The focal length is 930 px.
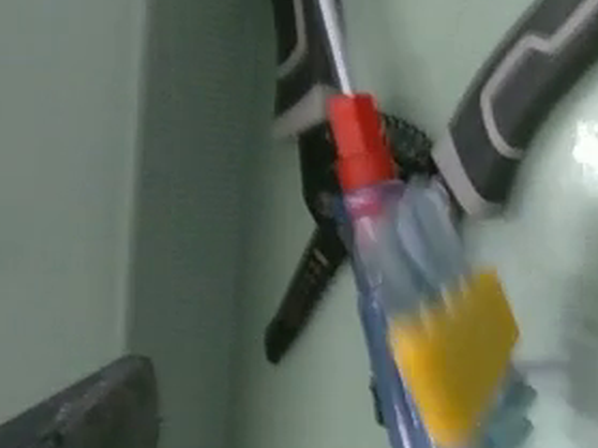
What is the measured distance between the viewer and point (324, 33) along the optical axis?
8.88 inches

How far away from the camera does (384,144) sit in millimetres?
210

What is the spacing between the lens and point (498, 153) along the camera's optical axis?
19.7 cm

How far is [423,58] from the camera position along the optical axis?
219 mm

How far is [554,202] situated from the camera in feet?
0.64

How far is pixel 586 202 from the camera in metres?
0.19

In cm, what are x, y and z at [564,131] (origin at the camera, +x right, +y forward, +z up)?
(5.7, 19.2, 2.0)

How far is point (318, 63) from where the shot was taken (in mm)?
227

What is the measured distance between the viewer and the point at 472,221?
208 mm

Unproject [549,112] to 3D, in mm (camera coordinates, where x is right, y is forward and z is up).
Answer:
(54, 194, 24)

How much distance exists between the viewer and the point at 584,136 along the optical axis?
0.621 feet
